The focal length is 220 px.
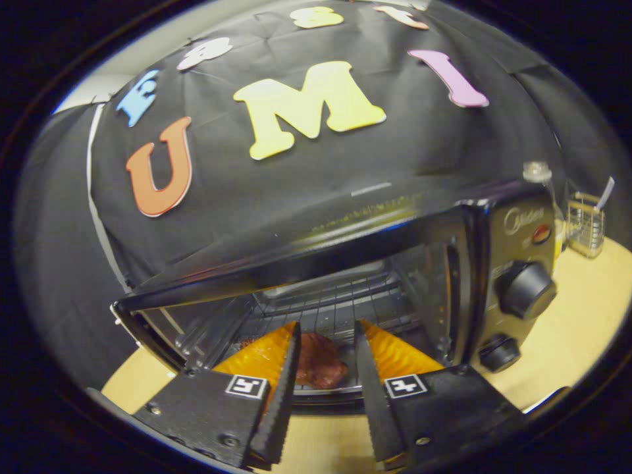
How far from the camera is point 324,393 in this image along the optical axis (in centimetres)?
14.8

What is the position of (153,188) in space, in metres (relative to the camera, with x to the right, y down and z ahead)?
(-0.506, -0.171, 0.493)

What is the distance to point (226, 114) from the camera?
1.475 feet

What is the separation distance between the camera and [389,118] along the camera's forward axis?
1.363 feet

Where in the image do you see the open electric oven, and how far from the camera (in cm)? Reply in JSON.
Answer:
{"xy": [363, 276], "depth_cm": 35.3}

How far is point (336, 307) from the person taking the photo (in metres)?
0.30

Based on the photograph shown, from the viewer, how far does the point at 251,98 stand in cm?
43.7

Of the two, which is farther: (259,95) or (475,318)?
(259,95)

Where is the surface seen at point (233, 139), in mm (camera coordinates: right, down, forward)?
(-215, -284, 464)

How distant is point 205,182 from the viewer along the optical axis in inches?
19.22

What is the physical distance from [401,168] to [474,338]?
0.44 m

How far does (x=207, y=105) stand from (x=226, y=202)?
14.02 inches

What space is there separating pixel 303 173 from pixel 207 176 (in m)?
0.26

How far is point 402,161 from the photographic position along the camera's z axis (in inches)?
17.22

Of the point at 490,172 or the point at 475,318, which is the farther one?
the point at 490,172

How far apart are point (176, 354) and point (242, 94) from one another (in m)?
0.66

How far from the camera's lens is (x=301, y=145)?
0.45 meters

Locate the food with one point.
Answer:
(318,361)

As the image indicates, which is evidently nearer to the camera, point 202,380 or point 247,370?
point 202,380
